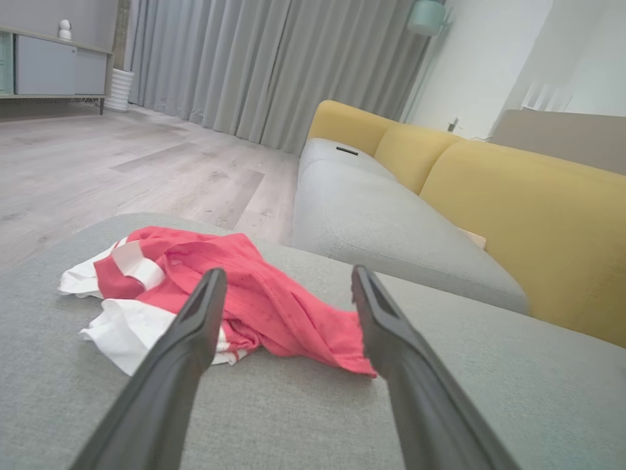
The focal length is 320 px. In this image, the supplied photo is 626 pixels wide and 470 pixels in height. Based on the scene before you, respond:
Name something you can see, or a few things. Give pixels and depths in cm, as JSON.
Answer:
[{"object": "garment", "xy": [261, 293], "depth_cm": 27.0}]

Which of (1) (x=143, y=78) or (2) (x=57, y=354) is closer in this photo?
(2) (x=57, y=354)

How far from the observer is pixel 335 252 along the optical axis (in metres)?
0.749

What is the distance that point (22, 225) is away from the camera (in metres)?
0.912

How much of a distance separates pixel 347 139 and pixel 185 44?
2100mm

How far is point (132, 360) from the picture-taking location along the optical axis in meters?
0.204

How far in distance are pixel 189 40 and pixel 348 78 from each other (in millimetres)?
1753

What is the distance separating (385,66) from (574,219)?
3.246m

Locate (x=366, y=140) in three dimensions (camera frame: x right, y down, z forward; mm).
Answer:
(474, -845, 2929)

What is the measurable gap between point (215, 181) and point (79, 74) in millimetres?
1380

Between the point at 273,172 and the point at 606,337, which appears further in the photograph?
the point at 273,172

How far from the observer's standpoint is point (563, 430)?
311 millimetres

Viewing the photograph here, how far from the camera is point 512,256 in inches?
39.19

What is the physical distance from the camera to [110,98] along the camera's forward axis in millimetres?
2776

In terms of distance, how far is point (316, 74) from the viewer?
11.646 ft

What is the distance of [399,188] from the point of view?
57.65 inches

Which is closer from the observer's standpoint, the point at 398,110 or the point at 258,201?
the point at 258,201

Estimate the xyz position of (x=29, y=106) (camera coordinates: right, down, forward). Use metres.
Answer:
(-2.067, -0.949, 2.130)
